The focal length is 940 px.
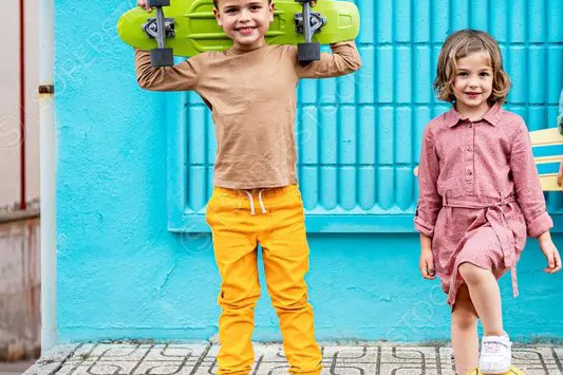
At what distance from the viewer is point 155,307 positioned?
534 centimetres

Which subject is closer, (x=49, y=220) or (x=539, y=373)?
(x=539, y=373)

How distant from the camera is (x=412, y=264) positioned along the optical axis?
5.14 metres

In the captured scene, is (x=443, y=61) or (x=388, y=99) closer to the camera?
(x=443, y=61)

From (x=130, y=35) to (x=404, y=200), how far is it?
6.03 feet

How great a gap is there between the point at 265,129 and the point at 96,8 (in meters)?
1.80

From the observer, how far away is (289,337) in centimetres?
408

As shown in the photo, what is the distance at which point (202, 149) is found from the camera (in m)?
5.22

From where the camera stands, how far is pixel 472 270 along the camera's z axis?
141 inches

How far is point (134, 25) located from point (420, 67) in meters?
1.72

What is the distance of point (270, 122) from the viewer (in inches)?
155

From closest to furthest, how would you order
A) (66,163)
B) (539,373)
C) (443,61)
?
(443,61) → (539,373) → (66,163)

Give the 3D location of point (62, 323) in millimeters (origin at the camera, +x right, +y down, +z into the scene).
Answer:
(-1220, 765, 5409)

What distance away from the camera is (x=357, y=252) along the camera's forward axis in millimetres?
5172

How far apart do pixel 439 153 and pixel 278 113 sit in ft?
2.30

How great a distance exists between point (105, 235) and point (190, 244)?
1.59ft

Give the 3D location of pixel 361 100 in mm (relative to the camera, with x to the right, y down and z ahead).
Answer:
(442, -477, 5143)

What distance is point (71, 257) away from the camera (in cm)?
539

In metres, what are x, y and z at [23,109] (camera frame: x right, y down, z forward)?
(-2.55, -0.78, 9.62)

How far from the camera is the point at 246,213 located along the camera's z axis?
13.1ft

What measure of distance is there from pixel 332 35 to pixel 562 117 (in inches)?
52.0

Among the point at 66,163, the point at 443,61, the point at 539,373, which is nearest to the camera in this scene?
the point at 443,61

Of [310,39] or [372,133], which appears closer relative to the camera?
[310,39]
